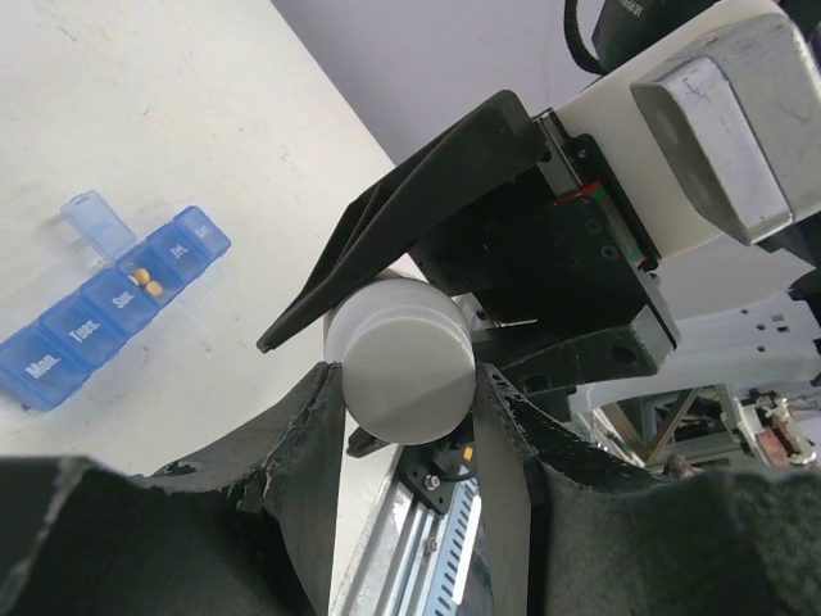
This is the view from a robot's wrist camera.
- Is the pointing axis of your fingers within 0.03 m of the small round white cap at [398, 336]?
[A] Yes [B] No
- A
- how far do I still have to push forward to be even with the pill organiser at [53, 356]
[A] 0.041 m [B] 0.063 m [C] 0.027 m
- B
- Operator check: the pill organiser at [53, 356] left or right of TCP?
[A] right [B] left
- B
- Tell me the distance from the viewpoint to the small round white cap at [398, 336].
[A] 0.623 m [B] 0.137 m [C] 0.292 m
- B
